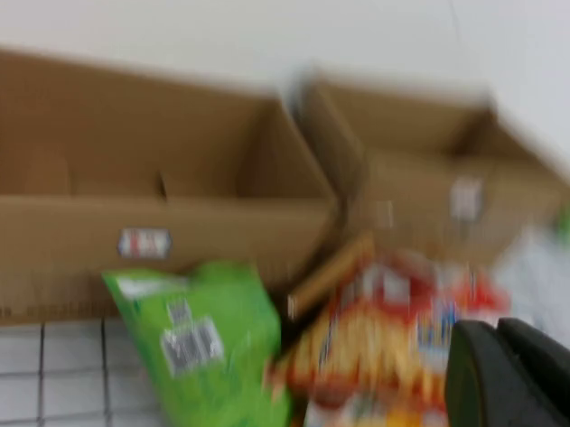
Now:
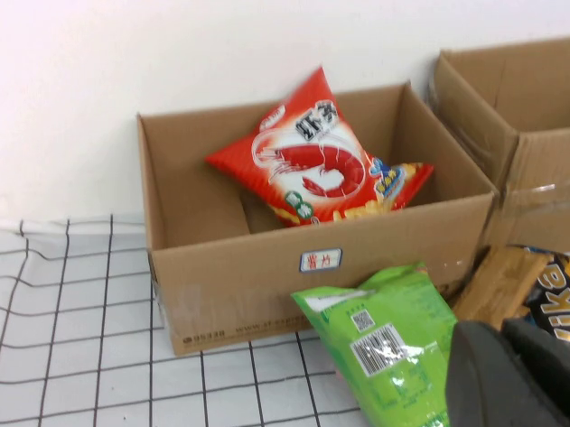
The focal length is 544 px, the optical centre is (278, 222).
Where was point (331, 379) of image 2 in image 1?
[132, 375]
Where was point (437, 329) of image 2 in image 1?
[257, 330]
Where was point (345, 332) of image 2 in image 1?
[157, 323]
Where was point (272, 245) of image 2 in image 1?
[88, 212]
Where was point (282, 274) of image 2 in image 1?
[95, 249]
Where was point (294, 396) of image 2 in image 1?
[86, 390]
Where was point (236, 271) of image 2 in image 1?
[37, 235]
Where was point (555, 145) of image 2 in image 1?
[396, 166]
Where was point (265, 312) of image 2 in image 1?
[67, 291]
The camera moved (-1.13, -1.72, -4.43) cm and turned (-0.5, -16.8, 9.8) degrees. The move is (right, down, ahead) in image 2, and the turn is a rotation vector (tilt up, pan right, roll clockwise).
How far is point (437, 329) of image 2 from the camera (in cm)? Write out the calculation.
Same point in image 1: (257, 330)
Lens distortion: small
With the camera's turn undone = (257, 330) rotated by (0.5, 16.8, -9.8) degrees = (438, 317)
Disparity in y = 317 - 329 = -12 px
Pixels from centre = 317 - 222 = 95 px
Depth = (focal length * move down - pixels from centre * move ahead) / disparity = (544 * (-1.72) - 95 * (-4.43)) / (-12) = (-935.68 - (-420.85)) / (-12) = -514.83 / (-12) = 42.9 cm
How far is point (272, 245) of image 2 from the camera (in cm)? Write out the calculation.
Same point in image 1: (88, 212)
Lens distortion: small
With the camera's turn undone = (88, 212) rotated by (0.5, 16.8, -9.8) degrees = (255, 225)
Disparity in y = 225 - 245 = -20 px
Pixels from centre = 225 - 222 = 3 px
Depth = (focal length * move down - pixels from centre * move ahead) / disparity = (544 * (-1.72) - 3 * (-4.43)) / (-20) = (-935.68 - (-13.29)) / (-20) = -922.39 / (-20) = 46.1 cm
